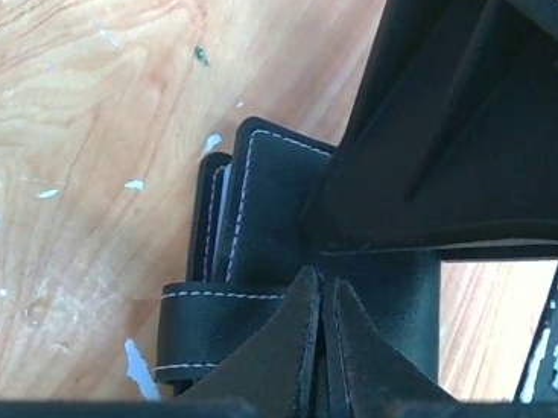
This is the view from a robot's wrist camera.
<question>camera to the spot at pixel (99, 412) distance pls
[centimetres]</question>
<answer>Roughly 3.5 cm from the viewpoint.</answer>
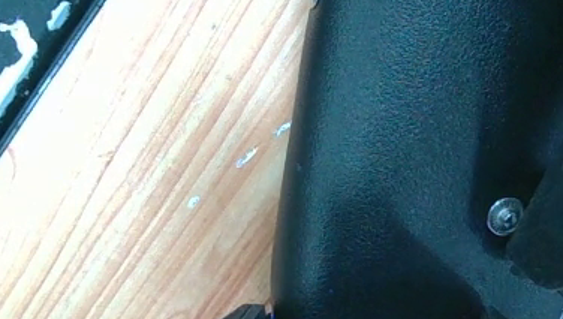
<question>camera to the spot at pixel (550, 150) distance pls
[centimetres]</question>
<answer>Roughly 13.3 cm from the viewpoint.</answer>
